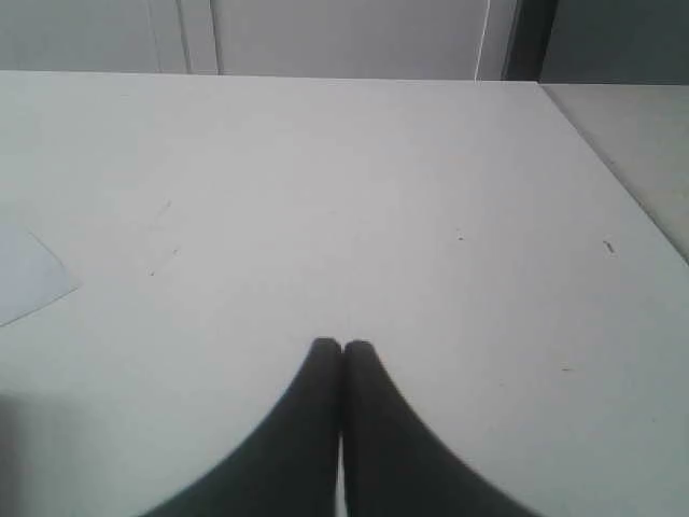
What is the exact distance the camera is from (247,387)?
0.30m

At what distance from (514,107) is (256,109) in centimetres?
29.8

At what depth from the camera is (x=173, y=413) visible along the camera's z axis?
0.29m

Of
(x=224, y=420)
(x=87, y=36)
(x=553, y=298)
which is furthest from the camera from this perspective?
(x=87, y=36)

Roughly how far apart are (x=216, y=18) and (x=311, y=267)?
0.56 meters

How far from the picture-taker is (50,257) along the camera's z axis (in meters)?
0.40

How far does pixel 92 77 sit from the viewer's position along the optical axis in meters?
0.70

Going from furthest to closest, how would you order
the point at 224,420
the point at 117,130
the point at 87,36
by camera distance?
the point at 87,36, the point at 117,130, the point at 224,420

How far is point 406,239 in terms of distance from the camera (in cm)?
41.5

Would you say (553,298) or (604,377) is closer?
(604,377)

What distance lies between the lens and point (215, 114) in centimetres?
60.3

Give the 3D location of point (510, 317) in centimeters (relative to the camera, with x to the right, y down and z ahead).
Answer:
(11.0, 5.4, 34.8)

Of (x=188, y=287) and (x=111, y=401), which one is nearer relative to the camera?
(x=111, y=401)

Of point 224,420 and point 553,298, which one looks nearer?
point 224,420

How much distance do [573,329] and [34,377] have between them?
0.33 m

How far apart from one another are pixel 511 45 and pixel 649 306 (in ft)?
1.96

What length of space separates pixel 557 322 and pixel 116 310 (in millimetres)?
288

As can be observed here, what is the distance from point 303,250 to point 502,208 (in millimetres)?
174

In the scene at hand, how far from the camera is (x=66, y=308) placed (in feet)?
1.17

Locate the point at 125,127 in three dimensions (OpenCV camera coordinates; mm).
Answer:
(-235, -115, 576)

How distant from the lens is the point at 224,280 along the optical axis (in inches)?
14.89

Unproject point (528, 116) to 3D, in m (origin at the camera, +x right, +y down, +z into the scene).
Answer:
(0.206, -0.131, 0.596)

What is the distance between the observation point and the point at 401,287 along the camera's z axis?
0.37m
